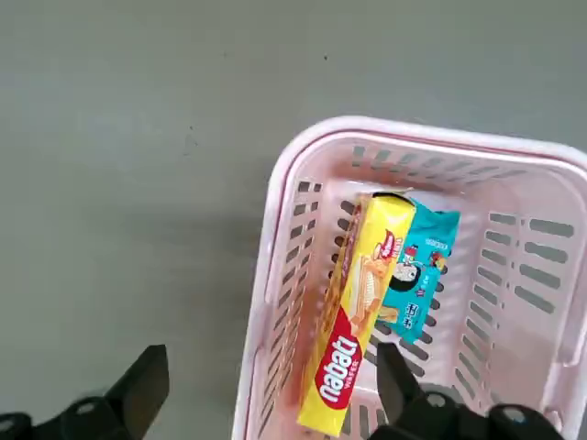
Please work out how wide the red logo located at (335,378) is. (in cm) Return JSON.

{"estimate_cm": 2.7}

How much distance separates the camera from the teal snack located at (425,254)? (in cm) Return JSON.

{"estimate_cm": 31.6}

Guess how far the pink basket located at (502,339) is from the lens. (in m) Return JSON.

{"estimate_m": 0.268}

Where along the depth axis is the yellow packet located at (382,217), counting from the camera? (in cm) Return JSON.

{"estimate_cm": 26.0}

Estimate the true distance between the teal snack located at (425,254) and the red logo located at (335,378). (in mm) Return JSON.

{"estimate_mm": 132}

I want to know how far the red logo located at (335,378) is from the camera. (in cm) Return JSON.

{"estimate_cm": 27.6}

